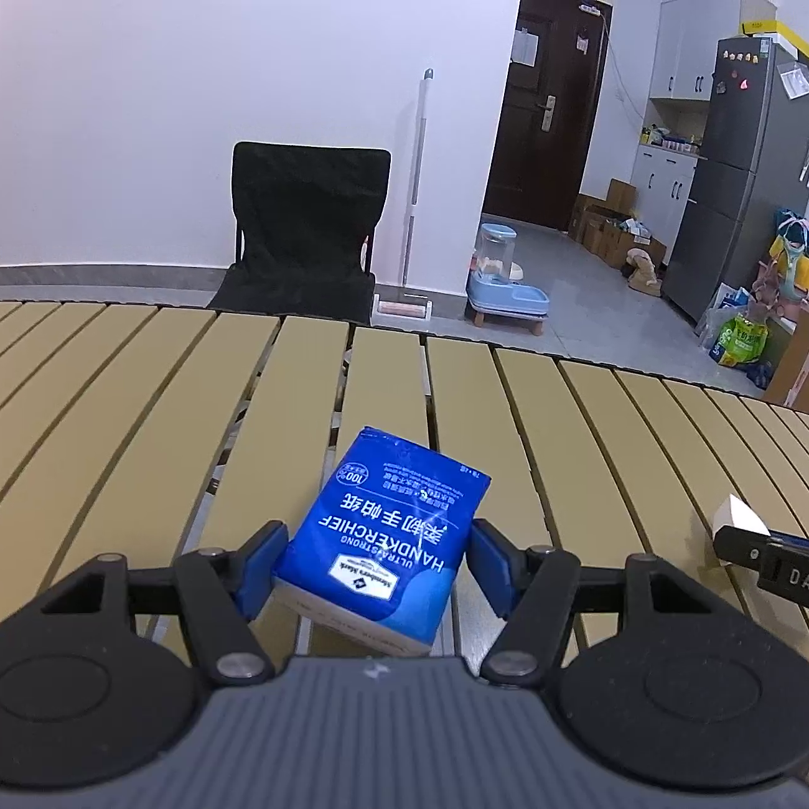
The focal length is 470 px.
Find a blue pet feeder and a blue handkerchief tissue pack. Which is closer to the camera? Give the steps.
Blue pet feeder: at (503, 293), depth: about 159.2 cm
Blue handkerchief tissue pack: at (388, 536), depth: about 13.8 cm
Compare the depths: 13.8 < 159.2
Closer to the camera: blue handkerchief tissue pack
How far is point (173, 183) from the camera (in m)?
1.375
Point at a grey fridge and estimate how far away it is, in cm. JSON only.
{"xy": [745, 181], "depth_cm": 159.5}
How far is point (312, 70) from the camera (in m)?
1.151
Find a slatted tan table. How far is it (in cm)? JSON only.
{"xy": [70, 399], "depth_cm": 26.4}
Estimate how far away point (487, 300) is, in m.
1.591
